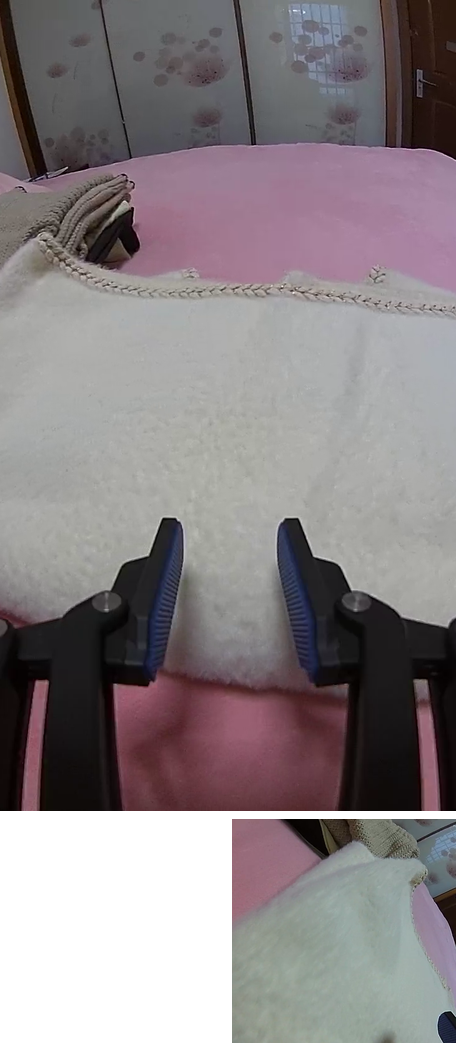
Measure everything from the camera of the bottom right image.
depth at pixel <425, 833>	59.8 in
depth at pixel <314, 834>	8.0 in
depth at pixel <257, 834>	5.7 in
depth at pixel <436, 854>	62.5 in
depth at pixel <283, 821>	7.5 in
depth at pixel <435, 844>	60.6 in
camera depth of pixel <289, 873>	6.0 in
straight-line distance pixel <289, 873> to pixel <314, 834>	3.5 in
